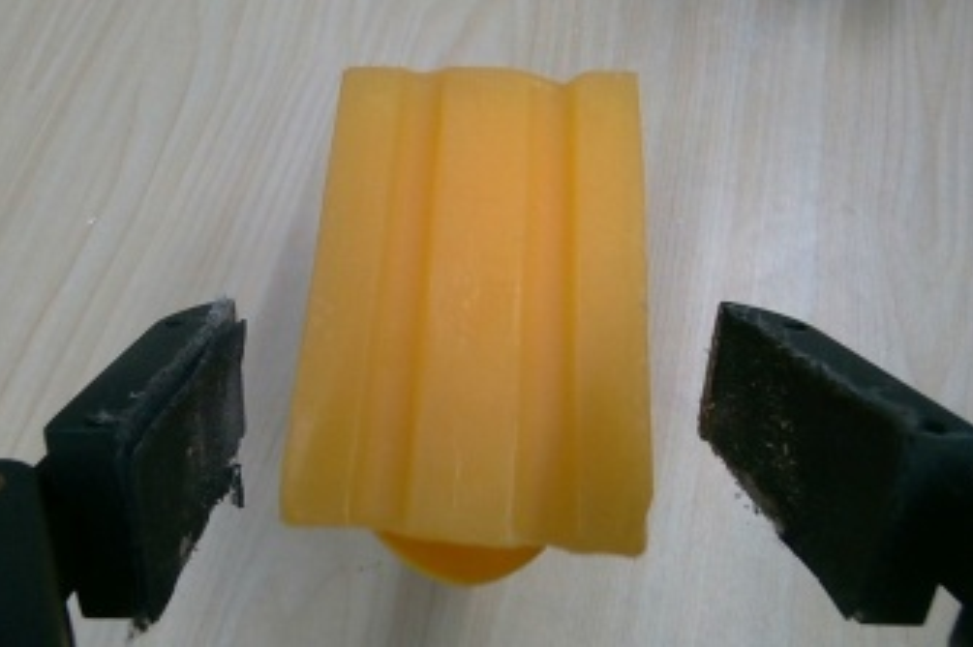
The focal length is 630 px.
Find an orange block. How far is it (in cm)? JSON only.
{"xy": [471, 306], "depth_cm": 12.9}
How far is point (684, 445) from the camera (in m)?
0.202
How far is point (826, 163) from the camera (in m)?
0.231
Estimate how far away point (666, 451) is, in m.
0.201
